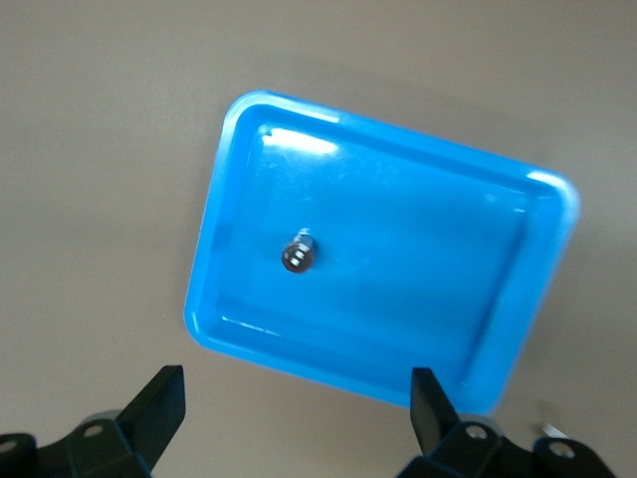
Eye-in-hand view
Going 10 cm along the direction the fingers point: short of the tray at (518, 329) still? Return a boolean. true
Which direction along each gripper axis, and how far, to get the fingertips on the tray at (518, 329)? 0.201 m right / 0.040 m down / 0.207 m forward
